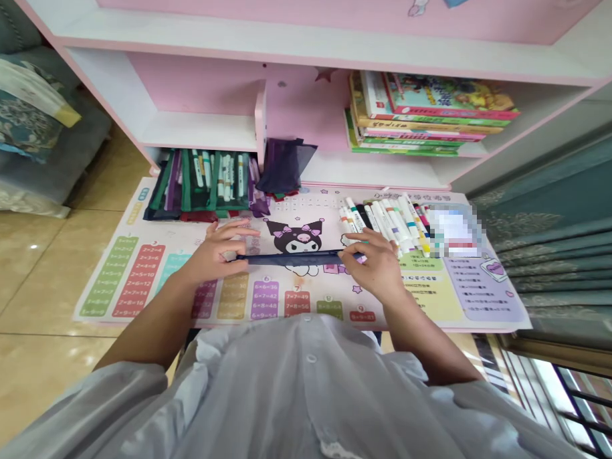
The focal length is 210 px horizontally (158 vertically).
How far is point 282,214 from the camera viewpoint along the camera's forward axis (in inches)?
18.58

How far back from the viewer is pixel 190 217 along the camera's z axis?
40.4 cm

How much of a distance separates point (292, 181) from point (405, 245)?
0.30 metres

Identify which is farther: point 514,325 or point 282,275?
point 514,325

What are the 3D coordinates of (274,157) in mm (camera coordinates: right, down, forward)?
(-80, -241, 514)

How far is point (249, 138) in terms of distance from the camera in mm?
442

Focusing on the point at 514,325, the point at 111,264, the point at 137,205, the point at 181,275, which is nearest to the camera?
the point at 181,275

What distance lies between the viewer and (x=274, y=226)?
0.45 metres

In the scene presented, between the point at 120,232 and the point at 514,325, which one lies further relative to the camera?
the point at 514,325

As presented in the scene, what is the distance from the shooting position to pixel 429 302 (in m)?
0.44

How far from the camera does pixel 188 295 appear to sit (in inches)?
11.50

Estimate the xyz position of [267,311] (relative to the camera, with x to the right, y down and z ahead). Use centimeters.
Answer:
(-7.0, 19.4, 36.5)

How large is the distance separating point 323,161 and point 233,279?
1.500 ft

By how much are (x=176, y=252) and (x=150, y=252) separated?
4.9 cm

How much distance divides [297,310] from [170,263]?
269 mm

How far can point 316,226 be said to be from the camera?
472mm

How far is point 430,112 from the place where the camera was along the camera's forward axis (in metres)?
0.35

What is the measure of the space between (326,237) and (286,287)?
0.532 feet

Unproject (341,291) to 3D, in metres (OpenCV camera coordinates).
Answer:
(0.066, 0.157, 0.408)

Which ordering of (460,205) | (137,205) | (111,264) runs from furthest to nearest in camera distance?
(460,205) → (137,205) → (111,264)

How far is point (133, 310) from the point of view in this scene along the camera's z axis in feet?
1.05

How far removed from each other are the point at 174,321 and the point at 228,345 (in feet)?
0.38

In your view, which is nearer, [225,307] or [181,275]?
[181,275]
